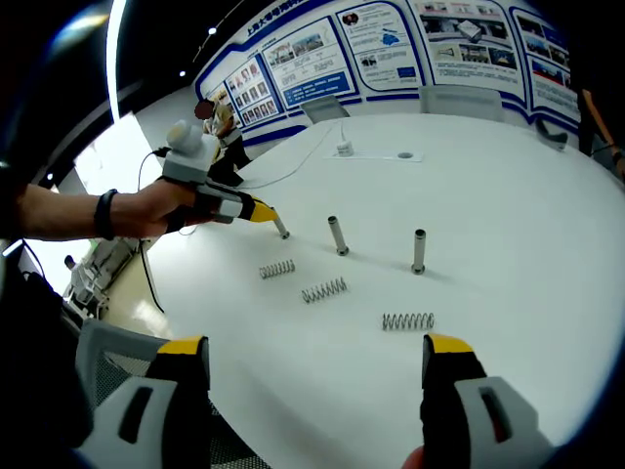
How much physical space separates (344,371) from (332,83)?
2602 mm

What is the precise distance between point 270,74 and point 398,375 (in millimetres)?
3270

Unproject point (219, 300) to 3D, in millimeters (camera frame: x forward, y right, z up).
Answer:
(285, -151, -90)

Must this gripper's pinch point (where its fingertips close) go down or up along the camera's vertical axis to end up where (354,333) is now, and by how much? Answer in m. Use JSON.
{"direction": "down", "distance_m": 0.031}

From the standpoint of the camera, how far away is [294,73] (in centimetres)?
197.5

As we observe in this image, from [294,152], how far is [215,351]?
2.303ft

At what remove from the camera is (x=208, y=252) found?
0.400 m

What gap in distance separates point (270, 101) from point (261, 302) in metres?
3.221

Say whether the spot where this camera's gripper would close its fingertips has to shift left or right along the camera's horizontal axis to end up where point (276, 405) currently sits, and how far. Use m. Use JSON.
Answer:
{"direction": "left", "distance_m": 0.043}

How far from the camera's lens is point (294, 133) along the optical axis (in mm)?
2792

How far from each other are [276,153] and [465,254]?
80.4 centimetres

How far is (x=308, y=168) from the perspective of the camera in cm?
55.5

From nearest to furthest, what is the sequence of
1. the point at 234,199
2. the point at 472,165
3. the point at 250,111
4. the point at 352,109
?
the point at 234,199, the point at 472,165, the point at 352,109, the point at 250,111

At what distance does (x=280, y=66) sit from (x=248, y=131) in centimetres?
155.8

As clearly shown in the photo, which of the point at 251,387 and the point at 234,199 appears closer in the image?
the point at 251,387

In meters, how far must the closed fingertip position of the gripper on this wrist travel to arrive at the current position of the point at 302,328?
0.096

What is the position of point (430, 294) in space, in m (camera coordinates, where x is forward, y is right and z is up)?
(0.191, 0.122, -0.056)

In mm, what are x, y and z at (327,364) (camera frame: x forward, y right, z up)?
(174, 11, -119)

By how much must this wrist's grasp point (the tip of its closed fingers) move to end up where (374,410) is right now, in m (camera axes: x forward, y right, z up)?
(0.002, 0.046, -0.083)

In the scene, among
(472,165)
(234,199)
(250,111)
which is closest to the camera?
(234,199)

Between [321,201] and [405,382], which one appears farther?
[321,201]

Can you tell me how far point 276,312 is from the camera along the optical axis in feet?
0.787

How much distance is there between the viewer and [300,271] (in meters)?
0.279

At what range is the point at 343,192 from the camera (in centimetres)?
39.3

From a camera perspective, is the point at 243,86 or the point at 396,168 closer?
the point at 396,168

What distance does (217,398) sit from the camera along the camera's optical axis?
166mm

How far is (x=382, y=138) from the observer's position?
57.9 cm
